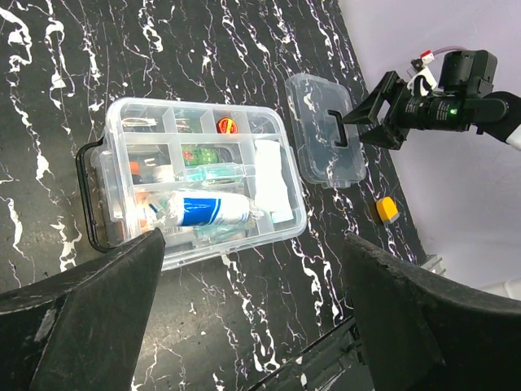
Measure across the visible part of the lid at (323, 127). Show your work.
Actual size ≈ 24.0 cm
Endpoints: (313, 75), (336, 186)
Size in pixels = √((336 - 313)² + (186 - 75)²) = 113 px
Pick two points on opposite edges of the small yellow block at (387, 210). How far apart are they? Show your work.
Actual size ≈ 5.3 cm
Endpoints: (382, 199), (393, 221)
Size in pixels = √((393 - 382)² + (221 - 199)²) = 25 px
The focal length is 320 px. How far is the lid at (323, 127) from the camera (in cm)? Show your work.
Depth = focal length × actual size / size in pixels = 320 × 24.0 / 113 = 68.0 cm
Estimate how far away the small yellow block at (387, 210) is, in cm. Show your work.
Depth = focal length × actual size / size in pixels = 320 × 5.3 / 25 = 67.8 cm
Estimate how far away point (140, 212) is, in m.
0.283
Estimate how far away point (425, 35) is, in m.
0.720
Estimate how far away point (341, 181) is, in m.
0.647
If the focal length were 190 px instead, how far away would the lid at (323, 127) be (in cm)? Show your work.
Depth = focal length × actual size / size in pixels = 190 × 24.0 / 113 = 40.4 cm
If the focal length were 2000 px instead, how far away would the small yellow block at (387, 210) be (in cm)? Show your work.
Depth = focal length × actual size / size in pixels = 2000 × 5.3 / 25 = 424.0 cm
